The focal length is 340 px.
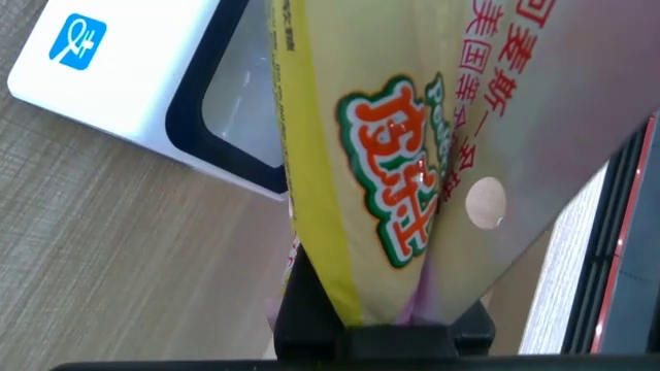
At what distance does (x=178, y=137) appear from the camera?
4.80 inches

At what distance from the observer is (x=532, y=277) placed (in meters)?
0.240

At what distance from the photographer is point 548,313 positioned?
23.1 cm

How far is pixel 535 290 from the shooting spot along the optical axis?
0.768ft
